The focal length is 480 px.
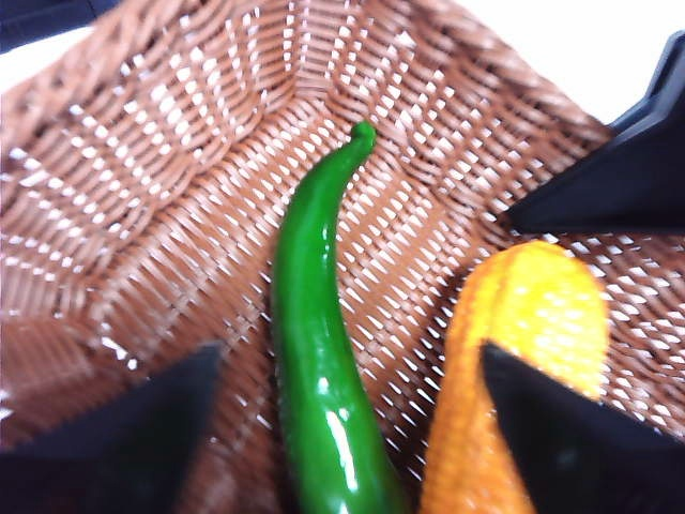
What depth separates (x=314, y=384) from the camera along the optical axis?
15.4 centimetres

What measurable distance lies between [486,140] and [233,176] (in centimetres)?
10.6

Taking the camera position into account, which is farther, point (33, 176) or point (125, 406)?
point (33, 176)

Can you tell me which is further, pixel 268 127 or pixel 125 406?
pixel 268 127

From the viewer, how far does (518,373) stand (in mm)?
108

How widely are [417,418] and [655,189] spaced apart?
117mm

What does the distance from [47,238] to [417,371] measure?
0.478 ft

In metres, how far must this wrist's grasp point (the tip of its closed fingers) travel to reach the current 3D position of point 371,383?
0.061

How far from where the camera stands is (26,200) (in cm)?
16.3

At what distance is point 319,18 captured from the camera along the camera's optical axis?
0.194 m

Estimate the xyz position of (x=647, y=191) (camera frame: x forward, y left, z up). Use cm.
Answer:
(16.7, -10.1, 2.3)

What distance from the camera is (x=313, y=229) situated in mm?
177

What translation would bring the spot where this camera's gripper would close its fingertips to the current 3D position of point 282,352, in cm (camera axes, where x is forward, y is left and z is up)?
(3.2, 2.3, -0.5)

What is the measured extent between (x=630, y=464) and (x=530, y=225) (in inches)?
5.34

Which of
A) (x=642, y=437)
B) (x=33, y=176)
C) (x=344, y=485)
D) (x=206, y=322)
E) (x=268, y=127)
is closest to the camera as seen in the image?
(x=642, y=437)

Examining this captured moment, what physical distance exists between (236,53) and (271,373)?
125 mm

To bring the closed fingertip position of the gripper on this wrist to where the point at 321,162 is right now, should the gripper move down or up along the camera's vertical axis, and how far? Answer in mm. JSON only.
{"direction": "up", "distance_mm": 63}

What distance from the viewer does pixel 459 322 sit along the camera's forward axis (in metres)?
0.178

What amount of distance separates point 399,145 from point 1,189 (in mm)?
147

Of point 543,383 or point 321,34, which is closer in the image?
point 543,383

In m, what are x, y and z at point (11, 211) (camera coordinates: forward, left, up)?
(0.161, 0.112, 0.015)

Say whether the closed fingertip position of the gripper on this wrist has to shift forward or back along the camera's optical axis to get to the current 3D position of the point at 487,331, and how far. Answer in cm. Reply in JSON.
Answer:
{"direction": "forward", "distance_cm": 3.5}

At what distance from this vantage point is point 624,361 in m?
0.215

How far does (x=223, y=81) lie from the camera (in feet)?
0.626

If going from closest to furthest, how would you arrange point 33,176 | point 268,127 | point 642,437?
point 642,437, point 33,176, point 268,127

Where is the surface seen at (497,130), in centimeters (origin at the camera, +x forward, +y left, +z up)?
(20.0, -6.0, 5.2)

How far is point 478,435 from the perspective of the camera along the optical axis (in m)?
0.140
